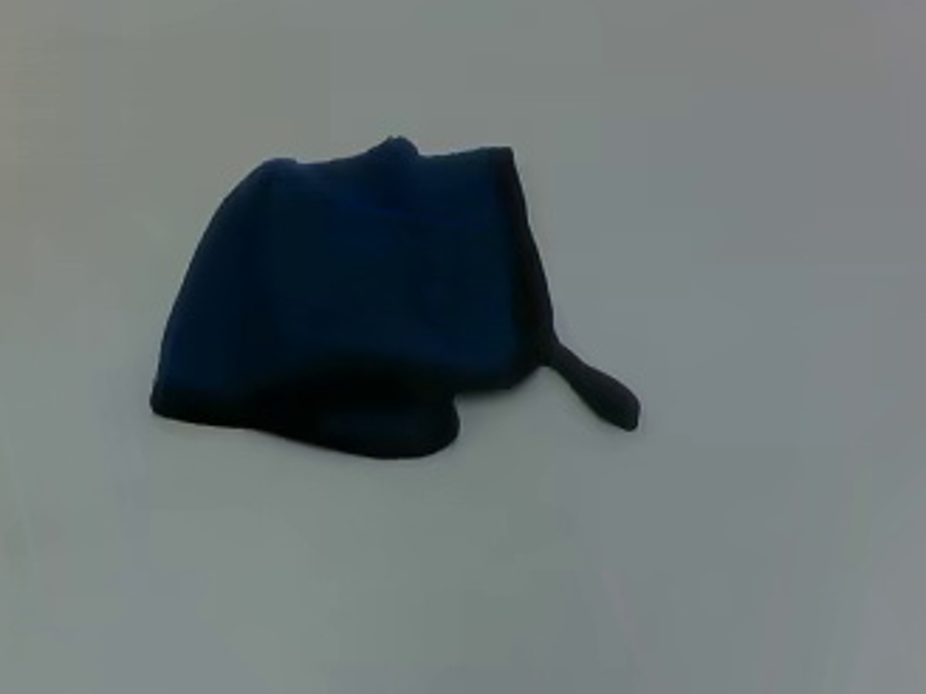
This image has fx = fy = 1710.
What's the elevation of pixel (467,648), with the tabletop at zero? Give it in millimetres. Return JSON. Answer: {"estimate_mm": 0}
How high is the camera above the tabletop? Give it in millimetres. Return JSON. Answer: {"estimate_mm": 472}
